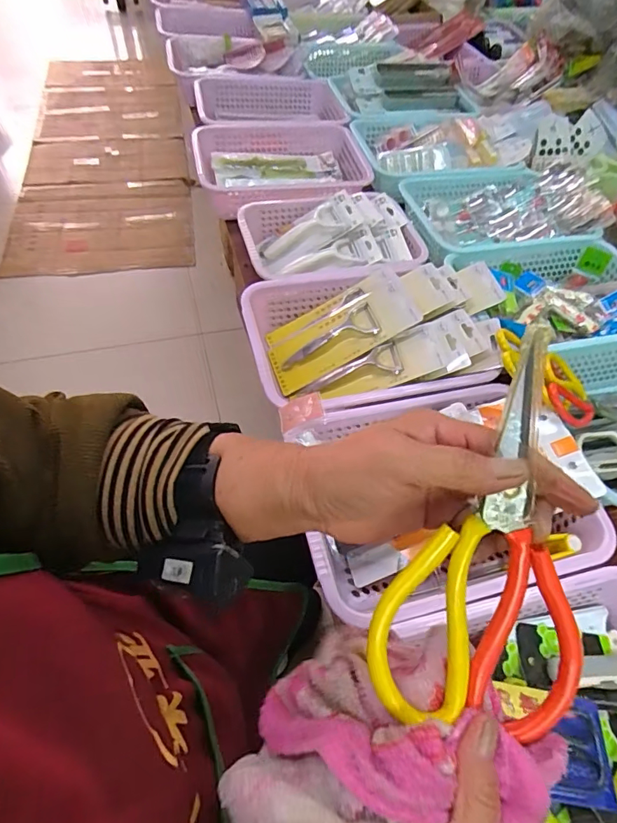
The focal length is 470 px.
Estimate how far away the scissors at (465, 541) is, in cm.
24.1
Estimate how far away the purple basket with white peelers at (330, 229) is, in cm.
84.4
